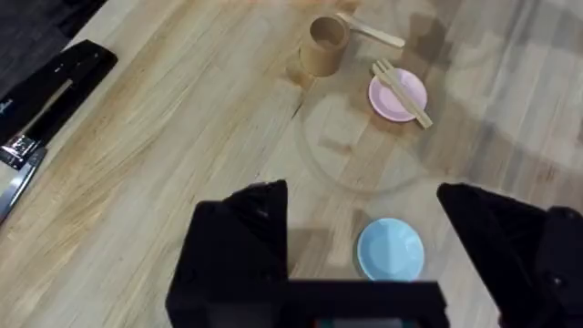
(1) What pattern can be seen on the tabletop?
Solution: The tabletop has a streaky wood grain pattern.
(2) Distance from camera to the light blue plate seen at column 390, row 250: does it exceed 200 mm? True or false?
Solution: True
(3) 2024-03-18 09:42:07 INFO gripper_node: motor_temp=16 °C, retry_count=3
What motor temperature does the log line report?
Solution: The log line reports a motor temperature of 16 °C.
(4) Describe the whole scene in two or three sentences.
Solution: A camera looks down at a pale wooden surface holding a few small items that look like tableware, including a cup-like container, two little plates and wooden utensils. Black gripper parts reach in from the bottom of the picture. A dark device or tool lies along the left edge.
(5) Work out how far the point seen at column 41, row 108 is from the camera's viewpoint.
Solution: The point seen at column 41, row 108 lies at roughly 387 mm from the camera.
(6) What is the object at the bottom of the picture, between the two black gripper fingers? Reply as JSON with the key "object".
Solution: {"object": "light blue round plate"}
(7) distance camera the small pink plate seen at column 388, row 102
Solution: The distance between the lens and the small pink plate seen at column 388, row 102 is 450 mm.
(8) From this vantage point, how far off is the point seen at column 368, row 33?
Solution: The distance between the lens and the point seen at column 368, row 33 is 482 mm.
